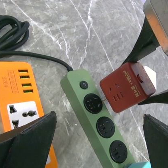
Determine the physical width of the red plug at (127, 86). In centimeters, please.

I'd say 7.3 cm.

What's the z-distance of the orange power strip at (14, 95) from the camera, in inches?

The depth is 7.9 in.

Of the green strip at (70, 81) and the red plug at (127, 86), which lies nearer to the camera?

The red plug is closest.

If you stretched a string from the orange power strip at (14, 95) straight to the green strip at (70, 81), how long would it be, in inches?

Roughly 3.4 in in a straight line.

